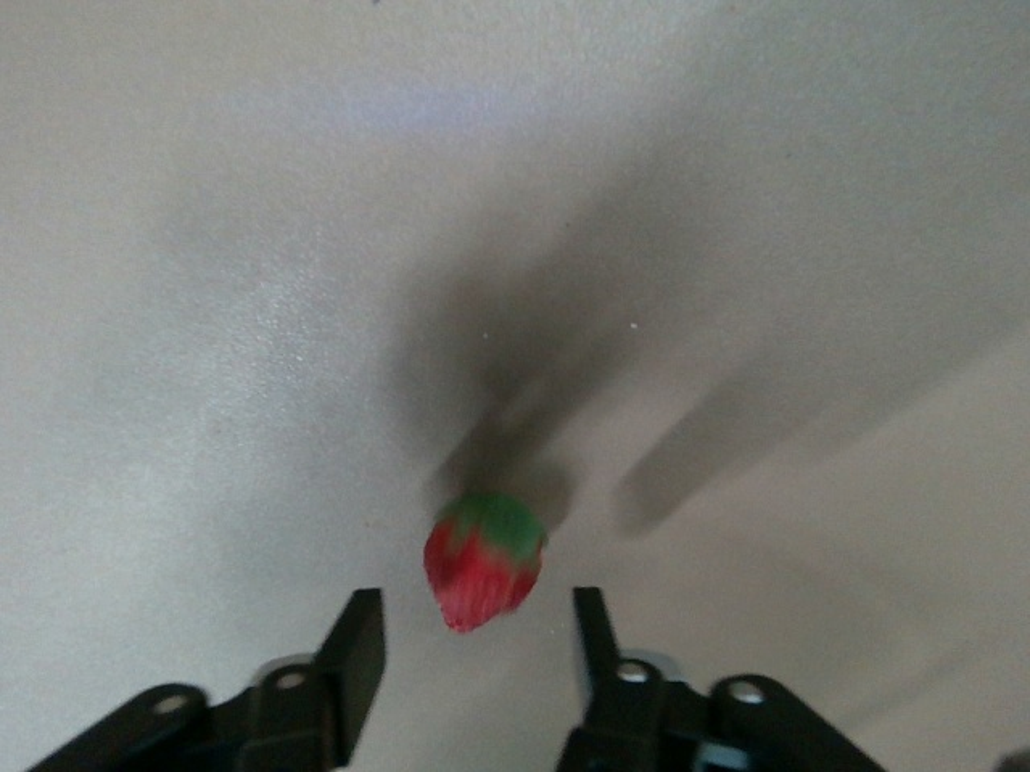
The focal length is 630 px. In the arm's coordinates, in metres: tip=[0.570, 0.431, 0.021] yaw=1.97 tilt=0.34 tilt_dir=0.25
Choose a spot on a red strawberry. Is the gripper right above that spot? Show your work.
Red strawberry: pixel (485, 546)
Going straight down, the gripper lands at: (479, 602)
Offset right in the image ≈ 0.001 m
Offset up in the image ≈ 0.013 m
Image right, in the arm's axes = (cos(yaw), sin(yaw)) = (cos(1.97), sin(1.97)) = (-0.389, 0.921)
Image up, in the arm's axes = (-sin(yaw), cos(yaw)) = (-0.921, -0.389)
Move = offset right * image right + offset up * image up = 0.001 * (-0.389, 0.921) + 0.013 * (-0.921, -0.389) = (-0.012, -0.004) m
Target = tip + move = (0.570, 0.431) + (-0.012, -0.004) = (0.558, 0.427) m
Distance to move = sqrt((-0.012)^2 + (-0.004)^2) = 0.013 m
Lined up (within 0.02 m)? 0.013 < 0.02, so yes
